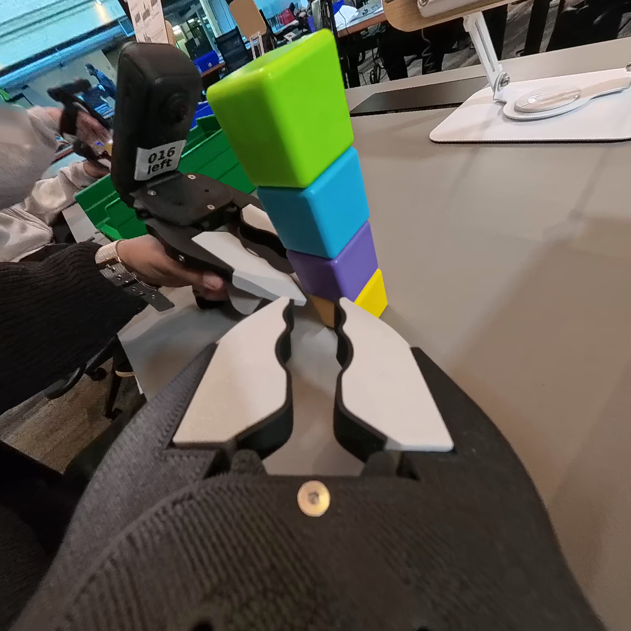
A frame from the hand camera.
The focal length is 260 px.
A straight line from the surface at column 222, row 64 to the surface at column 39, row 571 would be 489.1 cm long.
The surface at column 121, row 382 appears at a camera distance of 135.5 cm.
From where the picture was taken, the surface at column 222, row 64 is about 347.3 cm away.
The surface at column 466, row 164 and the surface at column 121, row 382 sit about 165.2 cm from each other.
